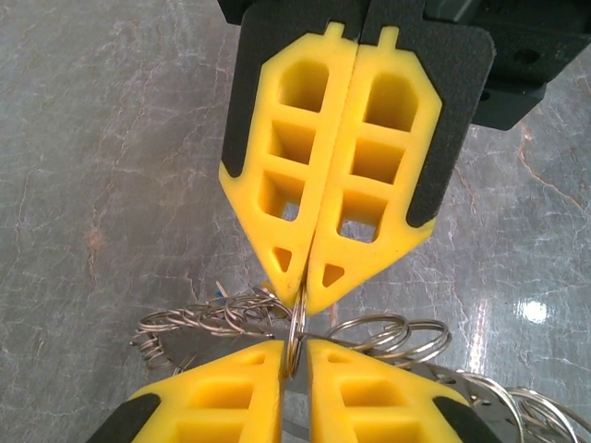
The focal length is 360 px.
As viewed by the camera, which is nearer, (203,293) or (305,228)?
(305,228)

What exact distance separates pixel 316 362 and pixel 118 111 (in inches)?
12.23

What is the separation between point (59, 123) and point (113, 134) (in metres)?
0.049

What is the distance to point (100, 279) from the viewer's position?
23.8cm

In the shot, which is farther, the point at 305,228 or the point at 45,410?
the point at 45,410

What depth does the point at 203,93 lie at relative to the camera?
0.329 m

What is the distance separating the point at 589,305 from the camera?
24.0 cm

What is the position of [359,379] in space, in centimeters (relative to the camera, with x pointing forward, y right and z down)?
(7.1, 1.4, 3.1)

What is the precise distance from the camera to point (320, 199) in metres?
0.082

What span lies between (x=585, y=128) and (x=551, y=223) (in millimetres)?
122

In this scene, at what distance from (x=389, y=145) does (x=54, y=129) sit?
1.049 ft

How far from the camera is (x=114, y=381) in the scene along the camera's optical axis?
0.207m

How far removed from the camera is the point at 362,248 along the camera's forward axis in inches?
3.24

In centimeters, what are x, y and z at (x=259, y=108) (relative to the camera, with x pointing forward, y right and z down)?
(8.2, -0.7, -2.6)

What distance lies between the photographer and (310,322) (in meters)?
0.228

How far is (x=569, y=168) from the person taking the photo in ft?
0.985

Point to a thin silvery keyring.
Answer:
(295, 328)

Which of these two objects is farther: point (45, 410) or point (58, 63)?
point (58, 63)
